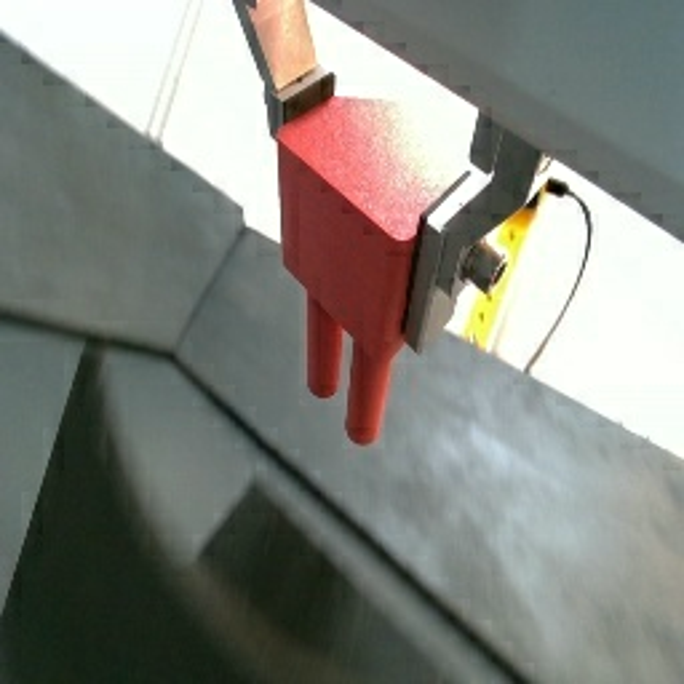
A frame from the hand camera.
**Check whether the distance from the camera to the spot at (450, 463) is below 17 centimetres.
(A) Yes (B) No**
B

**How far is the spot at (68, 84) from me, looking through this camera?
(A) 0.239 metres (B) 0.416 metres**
B

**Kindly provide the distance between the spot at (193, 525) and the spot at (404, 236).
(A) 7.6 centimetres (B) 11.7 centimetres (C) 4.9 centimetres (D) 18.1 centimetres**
D

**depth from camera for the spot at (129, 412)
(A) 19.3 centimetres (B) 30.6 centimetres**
B

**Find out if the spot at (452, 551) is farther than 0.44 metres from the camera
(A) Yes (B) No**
B

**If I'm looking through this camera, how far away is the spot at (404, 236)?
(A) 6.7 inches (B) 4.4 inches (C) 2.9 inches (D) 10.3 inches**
B

